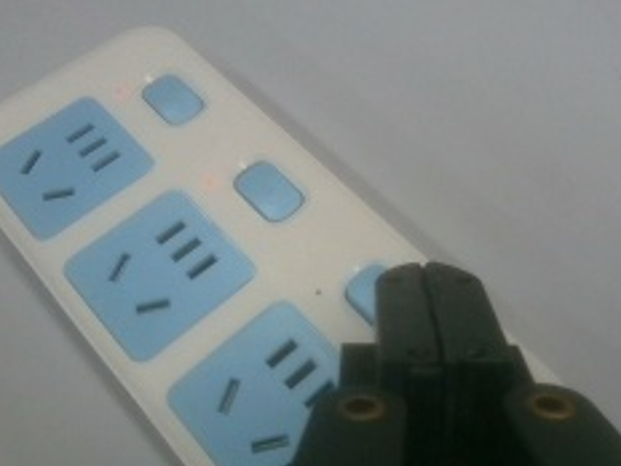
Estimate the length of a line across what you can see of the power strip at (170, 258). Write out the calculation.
Actual size ≈ 6.9 cm
Endpoints: (82, 329), (305, 153)
Apparent size = √((305 - 82)² + (329 - 153)²) = 284 px
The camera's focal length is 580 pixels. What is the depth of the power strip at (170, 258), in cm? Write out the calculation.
Depth = focal length · actual size / apparent size = 580 · 6.9 / 284 = 14.1 cm
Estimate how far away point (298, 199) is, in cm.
14.7
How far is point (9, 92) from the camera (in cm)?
19.8
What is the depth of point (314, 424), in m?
0.07
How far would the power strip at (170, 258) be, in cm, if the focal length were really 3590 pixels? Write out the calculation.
Depth = focal length · actual size / apparent size = 3590 · 6.9 / 284 = 87.2 cm
